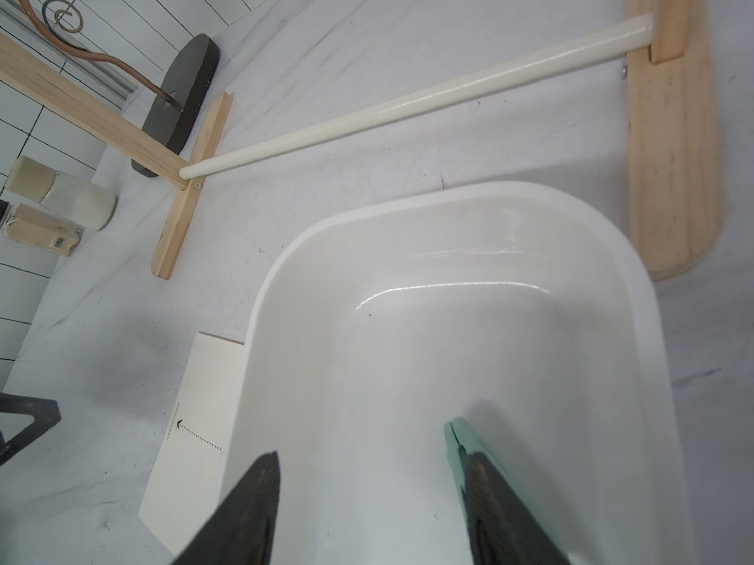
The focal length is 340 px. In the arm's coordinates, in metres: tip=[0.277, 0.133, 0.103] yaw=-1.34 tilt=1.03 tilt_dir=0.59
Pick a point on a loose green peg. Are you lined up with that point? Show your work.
Loose green peg: at (457, 437)
Where the gripper would land if lowered vertically: (453, 468)
Offset right in the image ≈ 0.003 m
Offset up in the image ≈ 0.010 m
Image right, in the arm's axes = (cos(yaw), sin(yaw)) = (cos(-1.34), sin(-1.34)) = (0.229, -0.973)
Image up, in the arm's axes = (-sin(yaw), cos(yaw)) = (0.973, 0.229)
Move = offset right × image right + offset up × image up = 0.003 × (0.229, -0.973) + 0.010 × (0.973, 0.229) = (0.010, -0.001) m
Target = tip + move = (0.277, 0.133) + (0.010, -0.001) = (0.287, 0.132) m
Length of the move = √(0.010² + (-0.001)²) = 0.010 m
Lined up (within 0.02 m)? 0.010 < 0.02, so yes
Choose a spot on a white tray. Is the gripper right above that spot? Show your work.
White tray: at (265, 298)
Where the gripper would land if lowered vertically: (453, 468)
Offset right in the image ≈ -0.077 m
Offset up in the image ≈ 0.071 m
Image right, in the arm's axes = (cos(yaw), sin(yaw)) = (cos(-1.34), sin(-1.34)) = (0.229, -0.973)
Image up, in the arm's axes = (-sin(yaw), cos(yaw)) = (0.973, 0.229)
Move = offset right × image right + offset up × image up = -0.077 × (0.229, -0.973) + 0.071 × (0.973, 0.229) = (0.051, 0.091) m
Target = tip + move = (0.277, 0.133) + (0.051, 0.091) = (0.328, 0.224) m
Length of the move = √(0.051² + 0.091²) = 0.104 m
Lined up (within 0.02 m)? 0.104 ≥ 0.02, so no
